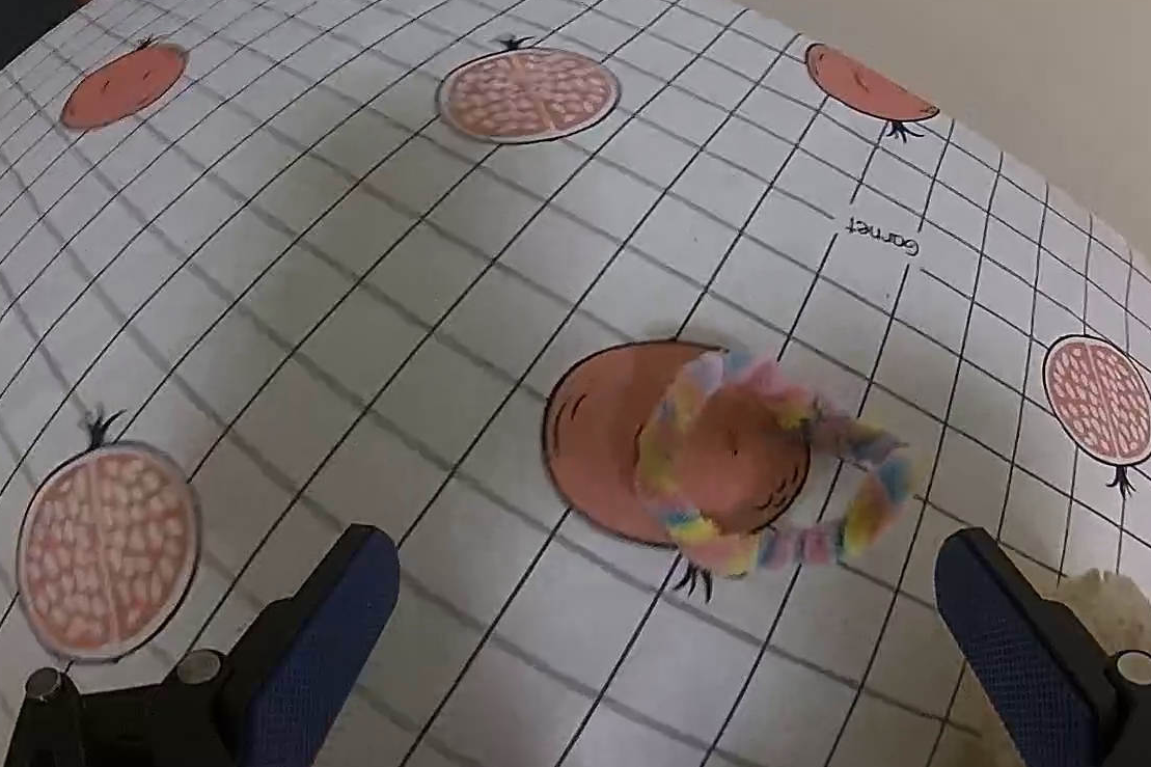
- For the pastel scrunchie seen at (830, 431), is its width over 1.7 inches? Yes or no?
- Yes
